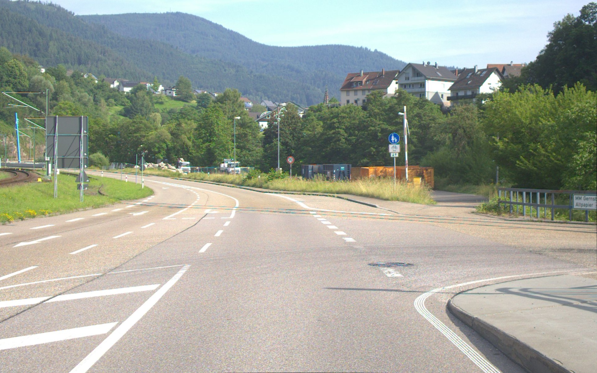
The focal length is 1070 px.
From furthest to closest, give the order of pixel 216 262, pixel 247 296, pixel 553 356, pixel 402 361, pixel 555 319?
pixel 216 262 > pixel 247 296 > pixel 555 319 > pixel 402 361 > pixel 553 356

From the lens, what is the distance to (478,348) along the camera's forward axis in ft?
30.2

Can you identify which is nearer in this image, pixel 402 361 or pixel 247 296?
pixel 402 361

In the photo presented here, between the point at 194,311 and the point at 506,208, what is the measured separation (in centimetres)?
2846

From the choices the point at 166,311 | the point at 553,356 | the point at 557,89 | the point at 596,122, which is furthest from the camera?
the point at 557,89

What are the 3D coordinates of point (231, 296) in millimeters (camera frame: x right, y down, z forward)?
(-810, 1399, 13230)

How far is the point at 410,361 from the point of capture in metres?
8.66

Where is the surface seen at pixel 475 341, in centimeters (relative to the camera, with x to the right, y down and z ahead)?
(162, 142, 964)

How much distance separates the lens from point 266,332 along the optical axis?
10.2 m

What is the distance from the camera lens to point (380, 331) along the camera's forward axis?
33.7 ft

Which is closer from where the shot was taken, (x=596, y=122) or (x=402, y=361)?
(x=402, y=361)

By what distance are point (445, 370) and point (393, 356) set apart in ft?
2.57

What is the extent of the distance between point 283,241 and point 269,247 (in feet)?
7.37

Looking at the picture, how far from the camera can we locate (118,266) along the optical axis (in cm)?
1754

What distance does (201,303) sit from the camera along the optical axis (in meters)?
12.4

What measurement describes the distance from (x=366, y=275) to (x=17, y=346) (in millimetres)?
7315

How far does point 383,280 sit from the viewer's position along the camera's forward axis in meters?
15.2

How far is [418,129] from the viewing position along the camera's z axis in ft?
189

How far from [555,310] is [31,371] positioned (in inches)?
213

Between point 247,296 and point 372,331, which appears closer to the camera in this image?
point 372,331

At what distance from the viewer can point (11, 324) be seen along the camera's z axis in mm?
10803

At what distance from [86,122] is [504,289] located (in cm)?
4738

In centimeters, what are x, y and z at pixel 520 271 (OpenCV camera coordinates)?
(358, 141, 1704)
